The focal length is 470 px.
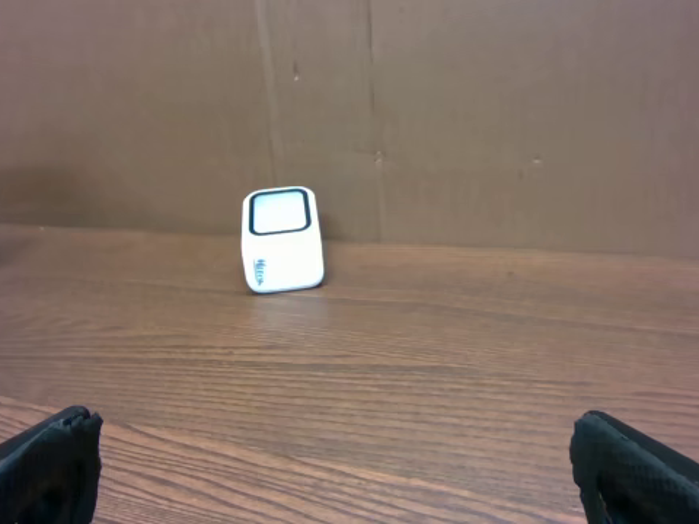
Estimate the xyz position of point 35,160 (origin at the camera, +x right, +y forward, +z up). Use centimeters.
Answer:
(-53.6, 79.6, 17.3)

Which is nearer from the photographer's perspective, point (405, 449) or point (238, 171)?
point (405, 449)

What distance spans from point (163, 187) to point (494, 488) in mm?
640

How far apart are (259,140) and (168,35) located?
18.2cm

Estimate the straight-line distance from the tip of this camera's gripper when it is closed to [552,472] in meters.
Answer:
0.264

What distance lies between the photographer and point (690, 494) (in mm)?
64

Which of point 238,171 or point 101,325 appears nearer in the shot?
point 101,325

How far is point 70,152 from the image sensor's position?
76.5cm

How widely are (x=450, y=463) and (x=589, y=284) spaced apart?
299 mm

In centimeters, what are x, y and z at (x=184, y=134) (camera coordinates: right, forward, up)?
(-24.1, 68.5, 18.6)

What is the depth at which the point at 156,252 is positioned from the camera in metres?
0.684

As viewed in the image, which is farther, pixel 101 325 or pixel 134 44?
pixel 134 44

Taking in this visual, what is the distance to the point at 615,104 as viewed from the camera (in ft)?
1.661

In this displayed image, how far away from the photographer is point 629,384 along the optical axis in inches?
14.48

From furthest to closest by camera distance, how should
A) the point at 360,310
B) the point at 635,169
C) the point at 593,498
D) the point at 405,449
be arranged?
the point at 635,169 → the point at 360,310 → the point at 405,449 → the point at 593,498

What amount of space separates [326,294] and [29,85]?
0.606 metres

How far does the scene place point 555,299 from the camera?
490 mm

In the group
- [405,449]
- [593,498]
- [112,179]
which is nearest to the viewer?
[593,498]

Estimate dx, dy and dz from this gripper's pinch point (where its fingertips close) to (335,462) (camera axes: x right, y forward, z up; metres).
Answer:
(-0.009, 0.225, -0.101)

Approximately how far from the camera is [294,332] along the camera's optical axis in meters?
0.466

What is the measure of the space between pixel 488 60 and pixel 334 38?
0.183 metres

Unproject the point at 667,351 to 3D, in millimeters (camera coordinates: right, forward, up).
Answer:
(272, 402, -76)

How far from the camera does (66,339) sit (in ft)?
1.590

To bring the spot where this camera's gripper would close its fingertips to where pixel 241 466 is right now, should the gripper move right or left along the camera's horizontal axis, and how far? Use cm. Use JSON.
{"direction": "left", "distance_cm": 7.4}

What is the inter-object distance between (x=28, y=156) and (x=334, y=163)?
0.557 m

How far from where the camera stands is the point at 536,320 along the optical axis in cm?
45.6

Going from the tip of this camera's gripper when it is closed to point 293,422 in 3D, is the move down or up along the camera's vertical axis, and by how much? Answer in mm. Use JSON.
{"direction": "down", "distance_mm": 87}
